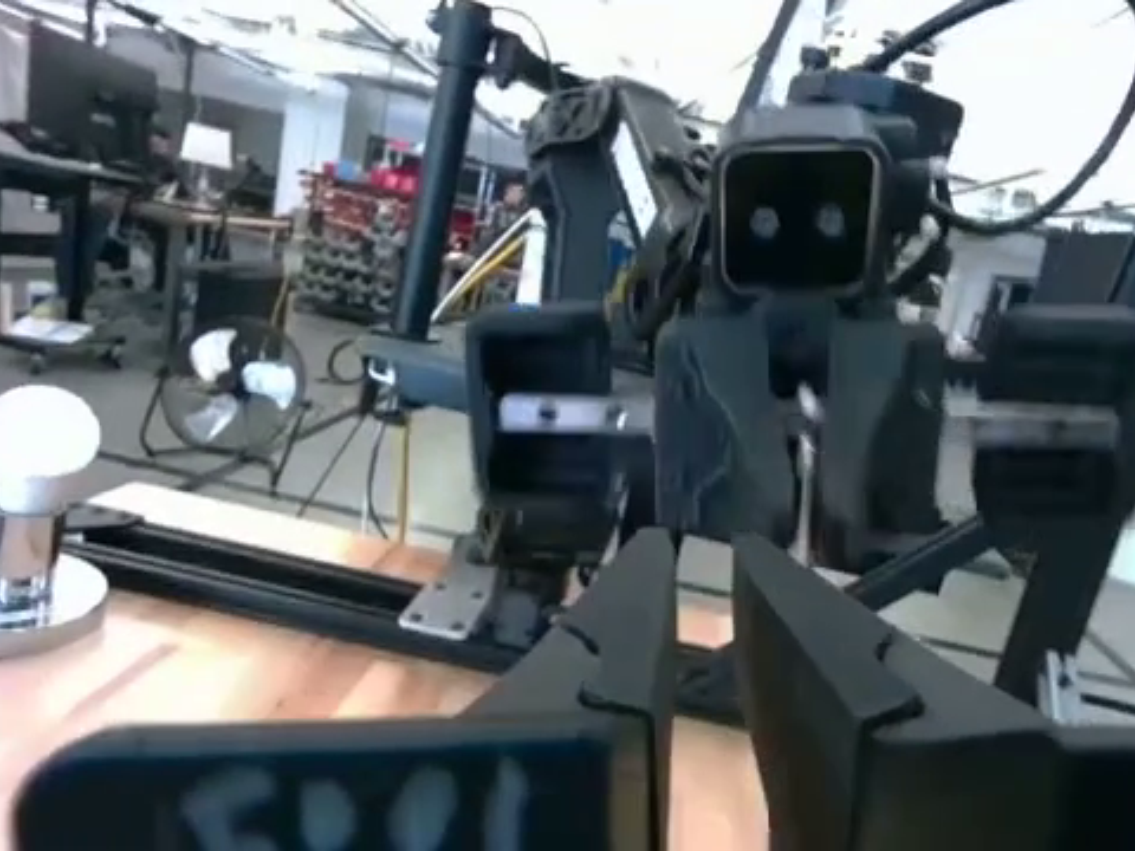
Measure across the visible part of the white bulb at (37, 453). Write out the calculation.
True size: about 7.7 cm
Edge pixels: (37, 386), (37, 514)
Size in pixels = 514 - 386 = 128 px
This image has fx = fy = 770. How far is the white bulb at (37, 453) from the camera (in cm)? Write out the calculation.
Distance from the camera = focal length * true size / size in pixels = 770 * 7.7 / 128 = 46.3 cm
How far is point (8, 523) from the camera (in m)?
0.45
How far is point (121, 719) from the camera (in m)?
0.42
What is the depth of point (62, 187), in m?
3.48
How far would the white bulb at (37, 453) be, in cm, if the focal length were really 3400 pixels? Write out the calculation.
Distance from the camera = focal length * true size / size in pixels = 3400 * 7.7 / 128 = 204.5 cm
